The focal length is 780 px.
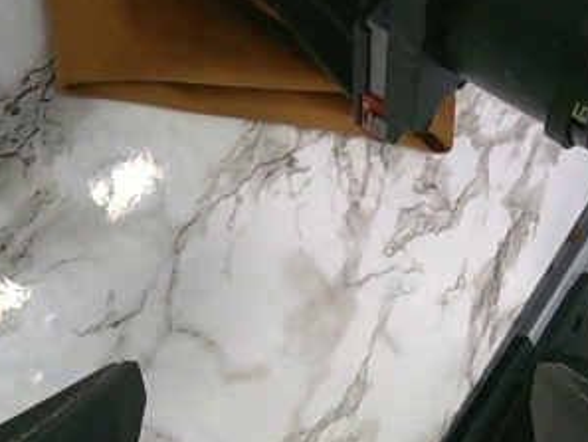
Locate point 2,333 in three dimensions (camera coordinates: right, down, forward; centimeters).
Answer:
(-9.5, 3.7, 26.0)

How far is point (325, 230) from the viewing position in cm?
36.4

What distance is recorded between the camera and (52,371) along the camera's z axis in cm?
27.1

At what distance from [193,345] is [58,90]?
0.355 ft

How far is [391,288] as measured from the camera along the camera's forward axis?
39.7cm

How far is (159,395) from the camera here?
30.1 cm

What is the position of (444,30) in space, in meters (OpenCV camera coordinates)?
(0.038, -0.047, 0.196)

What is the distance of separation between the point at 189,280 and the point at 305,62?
4.09 inches

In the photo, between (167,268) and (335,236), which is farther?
(335,236)

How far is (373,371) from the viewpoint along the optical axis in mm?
387

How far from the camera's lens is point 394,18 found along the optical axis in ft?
0.627

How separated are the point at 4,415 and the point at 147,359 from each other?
56 mm

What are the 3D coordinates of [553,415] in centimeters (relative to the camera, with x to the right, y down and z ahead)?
(4.6, 3.4, 13.2)

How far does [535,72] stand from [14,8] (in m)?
0.172

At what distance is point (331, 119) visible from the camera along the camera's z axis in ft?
1.171

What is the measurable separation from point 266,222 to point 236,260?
0.023 m

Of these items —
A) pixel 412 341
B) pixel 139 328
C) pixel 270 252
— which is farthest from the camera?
pixel 412 341

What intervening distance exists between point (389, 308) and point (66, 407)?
0.951ft

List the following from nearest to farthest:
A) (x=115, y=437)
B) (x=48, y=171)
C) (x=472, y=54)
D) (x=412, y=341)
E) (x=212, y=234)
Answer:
(x=115, y=437) → (x=472, y=54) → (x=48, y=171) → (x=212, y=234) → (x=412, y=341)

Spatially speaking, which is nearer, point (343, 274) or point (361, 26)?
point (361, 26)

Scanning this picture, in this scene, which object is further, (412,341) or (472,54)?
(412,341)

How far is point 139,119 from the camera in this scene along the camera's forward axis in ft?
0.975

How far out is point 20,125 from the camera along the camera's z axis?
266mm
